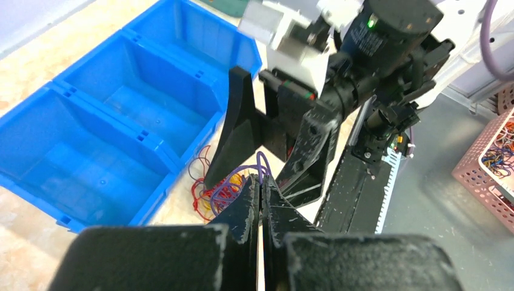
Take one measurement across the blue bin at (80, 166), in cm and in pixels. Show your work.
True size ~ 15.2 cm
Edges: (49, 214), (108, 117)
Size in pixels = sqrt((108 - 49)**2 + (214 - 117)**2) = 114 px
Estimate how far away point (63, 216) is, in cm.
33.0
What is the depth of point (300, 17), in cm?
16.8
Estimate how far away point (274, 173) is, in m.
0.531
